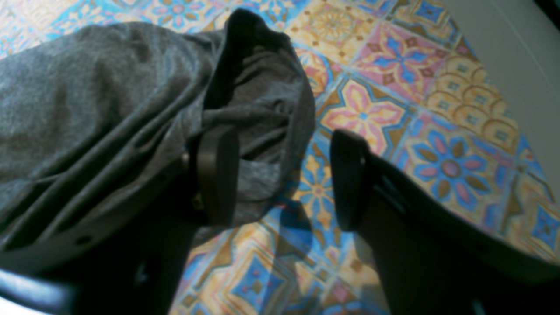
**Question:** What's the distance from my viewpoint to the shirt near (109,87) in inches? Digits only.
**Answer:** 9.0

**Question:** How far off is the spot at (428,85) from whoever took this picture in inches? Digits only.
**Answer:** 9.9

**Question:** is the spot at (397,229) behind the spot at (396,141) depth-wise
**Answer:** no

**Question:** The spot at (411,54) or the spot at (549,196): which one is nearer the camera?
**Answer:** spot at (549,196)

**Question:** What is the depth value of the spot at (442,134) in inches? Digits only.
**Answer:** 9.0

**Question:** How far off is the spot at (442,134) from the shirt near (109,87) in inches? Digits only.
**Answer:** 12.7

